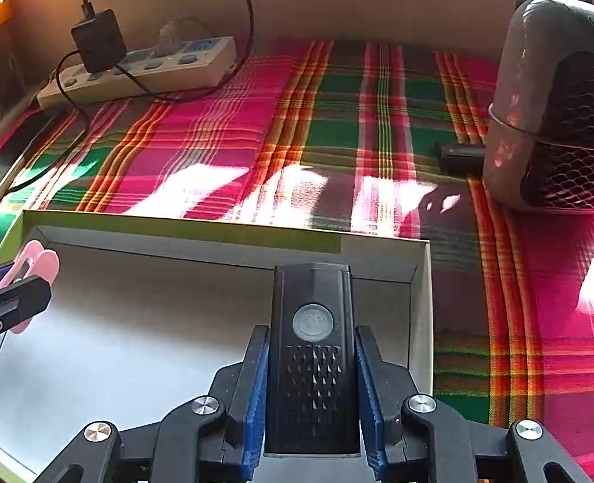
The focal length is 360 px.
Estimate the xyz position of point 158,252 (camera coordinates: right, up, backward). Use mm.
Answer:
(-77, -6, -187)

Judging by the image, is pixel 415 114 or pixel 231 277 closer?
pixel 231 277

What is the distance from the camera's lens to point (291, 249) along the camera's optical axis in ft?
0.53

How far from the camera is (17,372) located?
154 mm

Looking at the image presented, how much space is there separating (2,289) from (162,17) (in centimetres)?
39.1

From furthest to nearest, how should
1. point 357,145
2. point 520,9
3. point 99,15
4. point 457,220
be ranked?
point 99,15 → point 357,145 → point 457,220 → point 520,9

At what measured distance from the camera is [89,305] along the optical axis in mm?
178

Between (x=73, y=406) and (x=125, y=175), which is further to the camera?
(x=125, y=175)

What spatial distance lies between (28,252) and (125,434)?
0.14 metres

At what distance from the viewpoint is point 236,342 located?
0.16 metres

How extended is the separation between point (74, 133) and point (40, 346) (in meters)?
0.23

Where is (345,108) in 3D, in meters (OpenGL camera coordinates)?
(0.039, 0.107, -0.272)

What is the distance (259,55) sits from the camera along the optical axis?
13.72 inches

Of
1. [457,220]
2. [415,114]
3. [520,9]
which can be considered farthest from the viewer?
[415,114]

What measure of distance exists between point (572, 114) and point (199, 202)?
218 millimetres

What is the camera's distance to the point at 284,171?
226mm

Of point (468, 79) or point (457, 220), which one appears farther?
point (468, 79)

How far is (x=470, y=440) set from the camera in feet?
0.20

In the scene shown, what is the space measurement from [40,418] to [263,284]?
0.485 ft

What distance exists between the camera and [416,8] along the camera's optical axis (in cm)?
31.4

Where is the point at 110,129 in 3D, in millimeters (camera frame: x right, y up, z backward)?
(-176, 106, -292)

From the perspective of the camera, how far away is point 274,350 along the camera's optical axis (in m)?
0.11

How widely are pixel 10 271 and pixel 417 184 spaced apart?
24.2 centimetres
